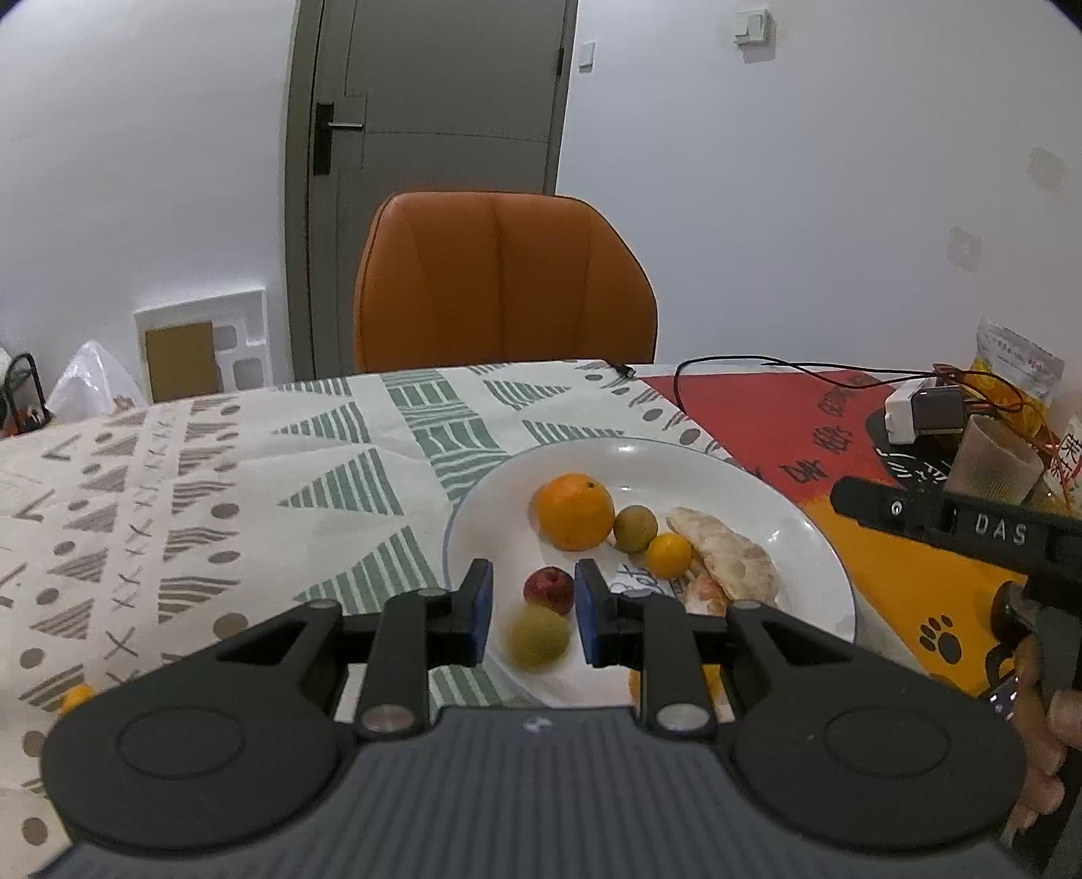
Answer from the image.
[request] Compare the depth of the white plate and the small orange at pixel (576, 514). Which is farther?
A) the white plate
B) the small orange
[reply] A
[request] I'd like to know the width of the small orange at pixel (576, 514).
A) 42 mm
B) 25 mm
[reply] A
